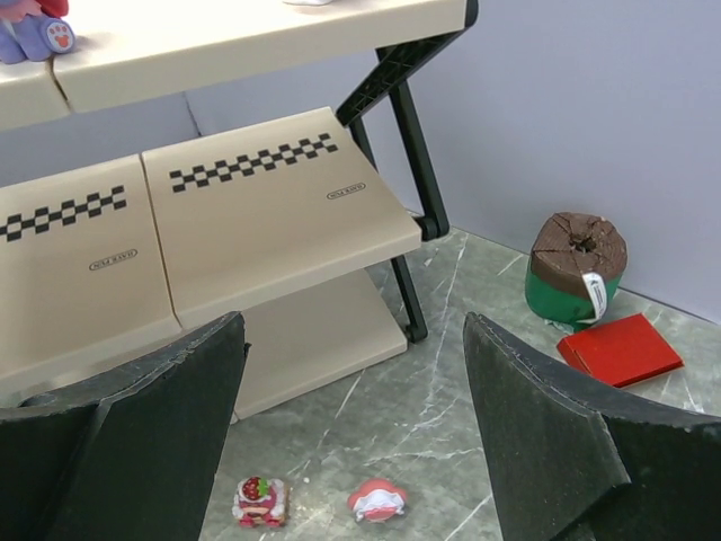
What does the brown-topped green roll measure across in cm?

11.3

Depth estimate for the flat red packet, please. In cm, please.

57.1

